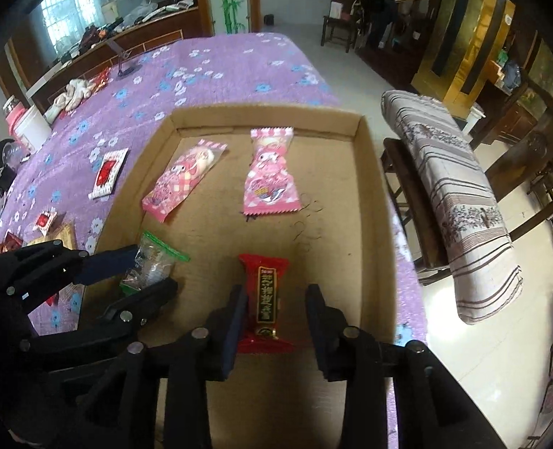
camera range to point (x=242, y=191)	18.5cm.
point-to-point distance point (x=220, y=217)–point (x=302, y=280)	8.1cm.
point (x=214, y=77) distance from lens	30.8cm.
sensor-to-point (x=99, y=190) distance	18.9cm.
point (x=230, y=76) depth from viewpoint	30.7cm.
